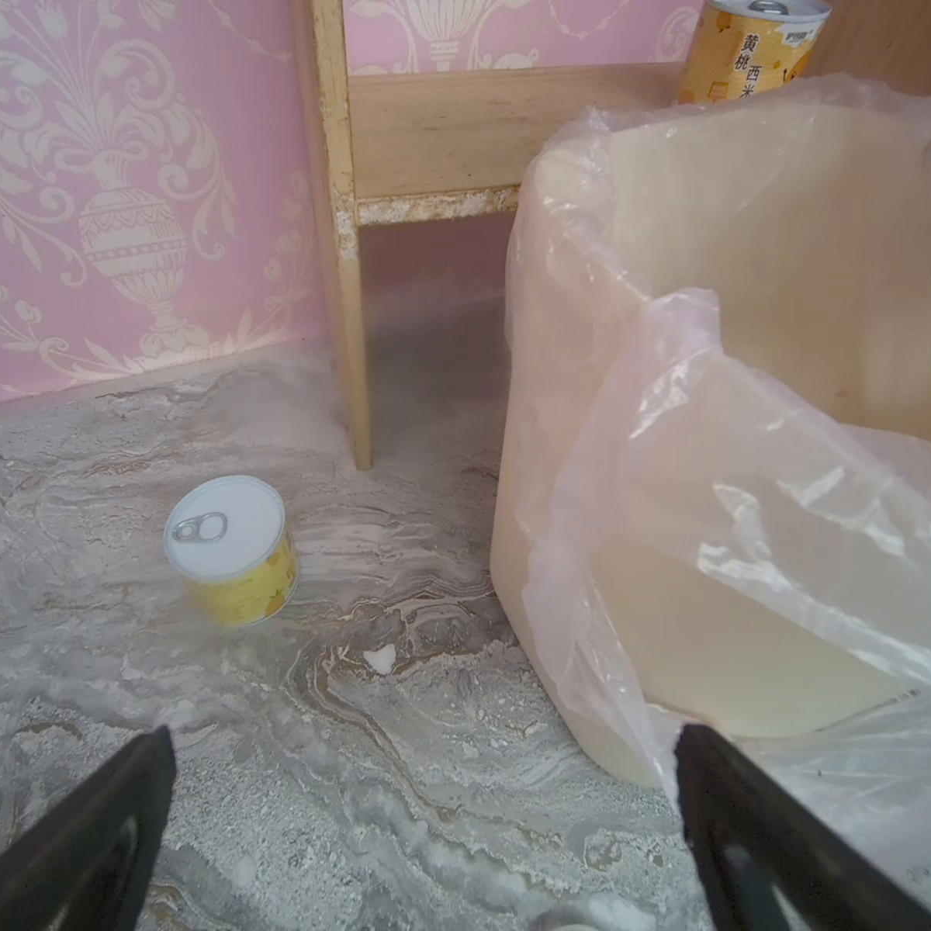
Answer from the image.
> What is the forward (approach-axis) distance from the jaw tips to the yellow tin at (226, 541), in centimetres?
20.9 cm or so.
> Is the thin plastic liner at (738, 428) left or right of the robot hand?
Right, as far as I can tell.
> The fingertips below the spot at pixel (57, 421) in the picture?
Yep.
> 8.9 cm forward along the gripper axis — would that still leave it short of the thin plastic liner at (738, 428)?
Nope.
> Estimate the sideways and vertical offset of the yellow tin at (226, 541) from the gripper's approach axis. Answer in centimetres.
It's 12.5 cm to the left and 10.4 cm down in the gripper's frame.
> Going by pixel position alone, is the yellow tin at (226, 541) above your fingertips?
Yep.
